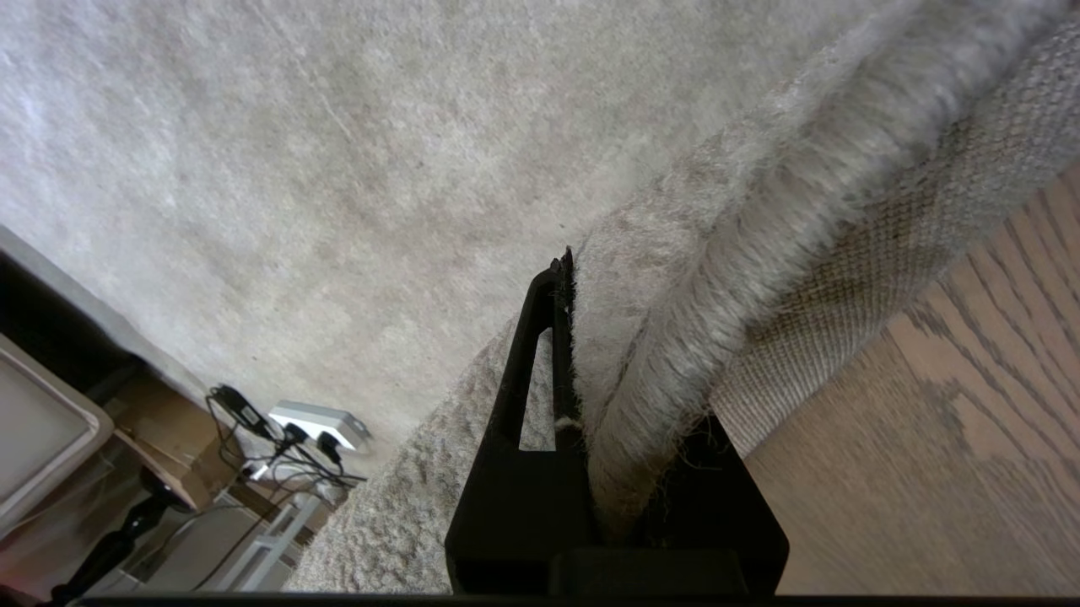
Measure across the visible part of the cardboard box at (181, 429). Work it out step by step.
Physical size: about 16.3 cm
Edges: (148, 466), (201, 409)
Size in the image = sqrt((201 - 148)^2 + (466 - 409)^2) = 78 px
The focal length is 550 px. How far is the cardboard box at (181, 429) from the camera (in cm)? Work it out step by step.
Distance from the camera = focal length * physical size / size in the image = 550 * 16.3 / 78 = 114.9 cm
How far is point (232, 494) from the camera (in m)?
1.513
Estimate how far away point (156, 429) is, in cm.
113.7
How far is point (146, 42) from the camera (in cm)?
40.4
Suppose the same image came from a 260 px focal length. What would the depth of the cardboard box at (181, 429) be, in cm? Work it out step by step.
Distance from the camera = focal length * physical size / size in the image = 260 * 16.3 / 78 = 54.3 cm
